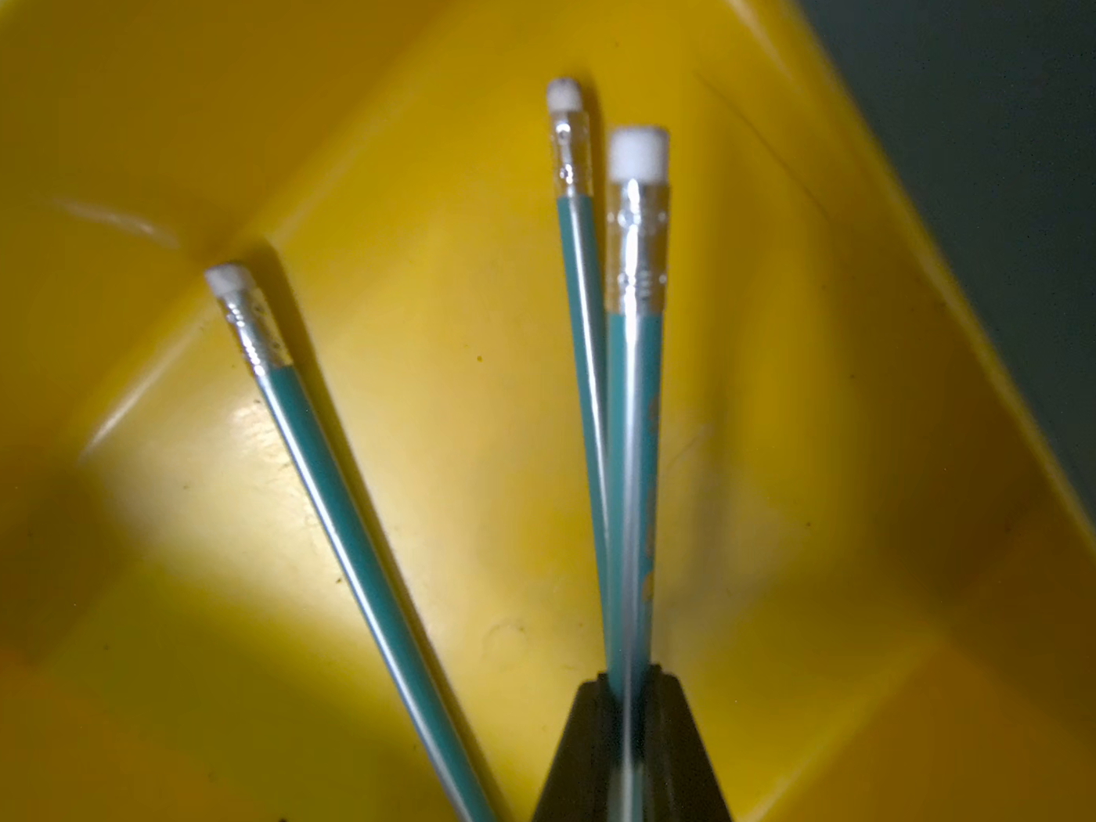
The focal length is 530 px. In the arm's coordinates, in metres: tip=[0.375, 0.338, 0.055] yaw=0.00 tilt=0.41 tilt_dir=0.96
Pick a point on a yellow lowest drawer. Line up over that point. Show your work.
Yellow lowest drawer: pixel (140, 712)
Spot straight below the gripper: (624, 707)
Gap right in the picture ~ -0.096 m
Gap up in the picture ~ -0.013 m
Picture right, in the arm's axes = (cos(yaw), sin(yaw)) = (cos(0.00), sin(0.00)) = (1.000, 0.000)
Picture up, in the arm's axes = (-sin(yaw), cos(yaw)) = (0.000, 1.000)
Move = gap right * picture right + gap up * picture up = -0.096 * (1.000, 0.000) + (-0.013) * (0.000, 1.000) = (-0.096, -0.013) m
New position = tip + move = (0.375, 0.338) + (-0.096, -0.013) = (0.279, 0.325) m
Length of the move = sqrt((-0.096)**2 + (-0.013)**2) = 0.097 m
Lined up before the move (within 0.02 m)? 0.097 >= 0.02, so no
